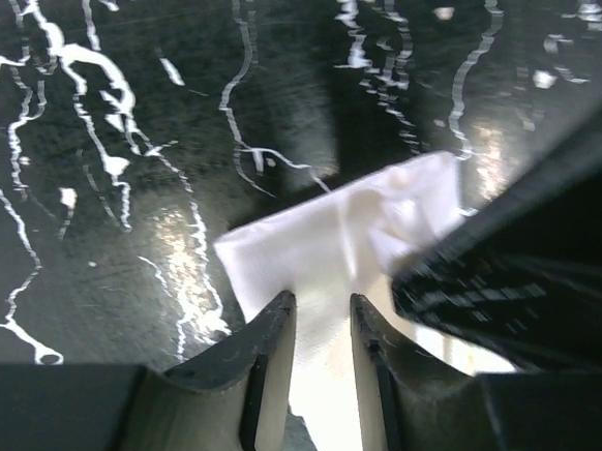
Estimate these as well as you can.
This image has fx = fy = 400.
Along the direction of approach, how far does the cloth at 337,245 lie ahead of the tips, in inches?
The forward offset of the cloth at 337,245 from the gripper's fingertips along the tool axis is 0.9 inches.
